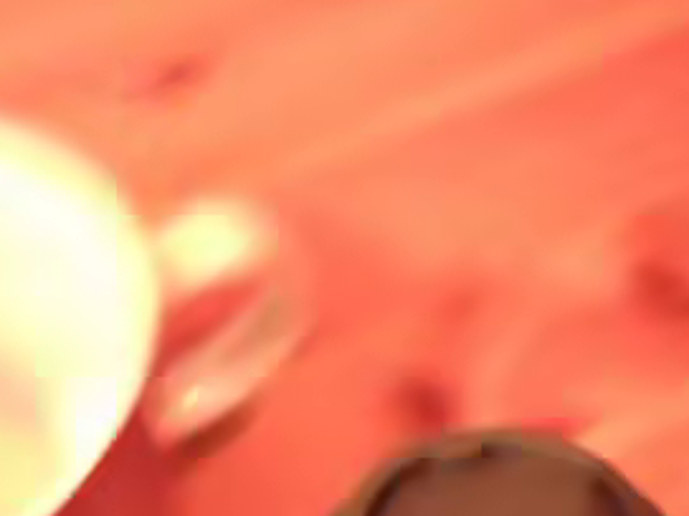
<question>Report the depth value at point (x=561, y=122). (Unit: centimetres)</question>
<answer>29.5 centimetres</answer>
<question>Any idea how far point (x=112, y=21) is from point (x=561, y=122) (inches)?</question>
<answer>4.8 inches</answer>
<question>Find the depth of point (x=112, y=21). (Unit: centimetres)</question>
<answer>31.5 centimetres</answer>
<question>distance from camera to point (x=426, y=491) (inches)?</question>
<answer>4.1 inches</answer>
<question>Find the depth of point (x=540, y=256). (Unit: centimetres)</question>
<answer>27.1 centimetres</answer>
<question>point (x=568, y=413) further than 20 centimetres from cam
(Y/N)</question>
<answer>Y</answer>
